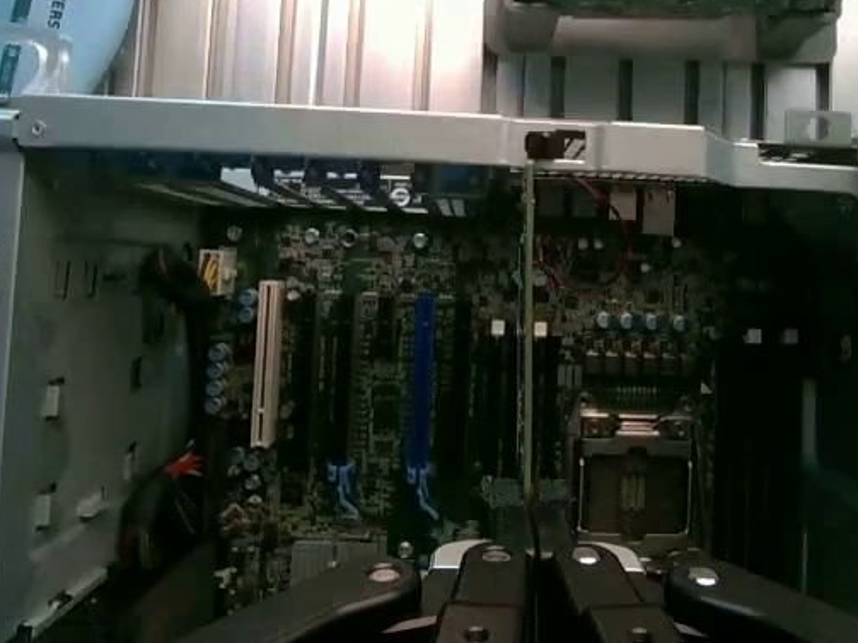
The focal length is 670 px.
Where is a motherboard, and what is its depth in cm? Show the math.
Location: (365, 411)
Endpoints: (206, 413), (711, 374)
Apparent size = √((711 − 206)² + (413 − 374)²) = 507 px
Actual size ≈ 27.4 cm
Depth = focal length × actual size / apparent size = 670 × 27.4 / 507 = 36.2 cm
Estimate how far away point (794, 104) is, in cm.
39.7
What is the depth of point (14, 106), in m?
0.219
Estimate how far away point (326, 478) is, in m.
0.362
